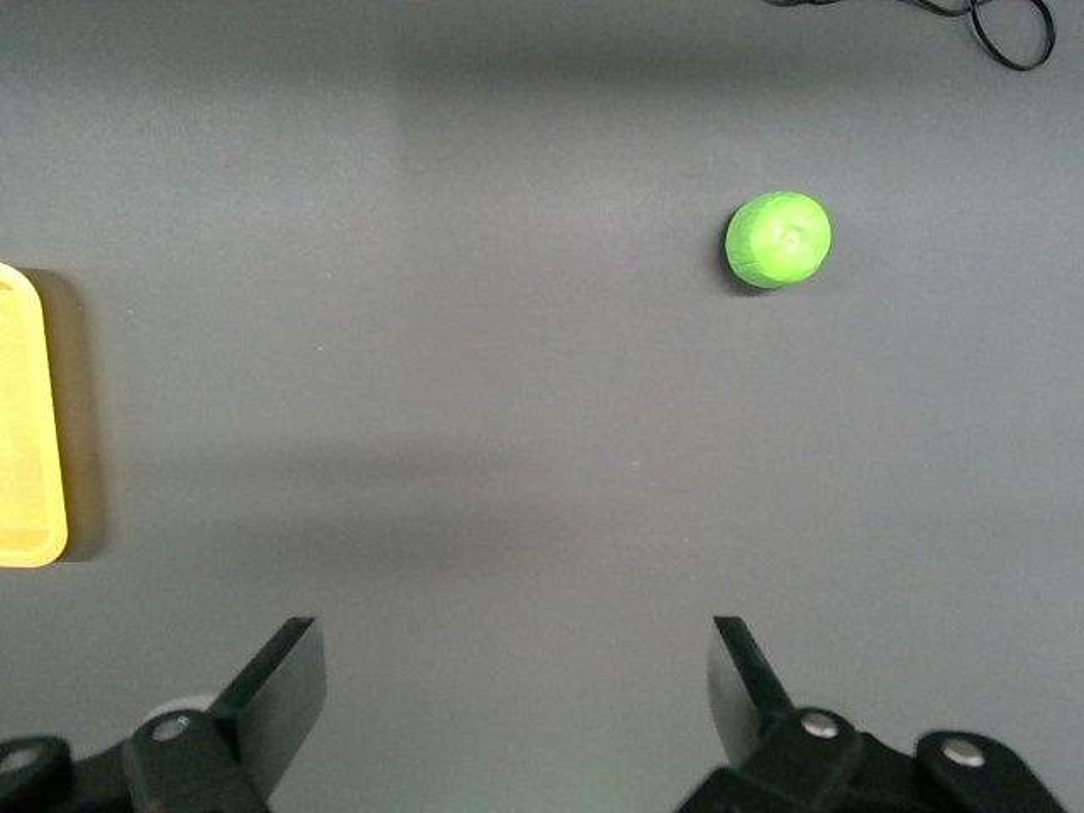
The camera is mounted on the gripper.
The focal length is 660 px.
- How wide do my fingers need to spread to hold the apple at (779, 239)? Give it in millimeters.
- Around 78 millimeters across.
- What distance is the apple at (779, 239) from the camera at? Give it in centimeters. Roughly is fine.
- Its depth is about 47 centimeters.
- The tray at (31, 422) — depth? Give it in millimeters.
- It's about 572 millimeters away.
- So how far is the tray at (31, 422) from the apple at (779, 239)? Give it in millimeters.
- Around 645 millimeters, point to point.
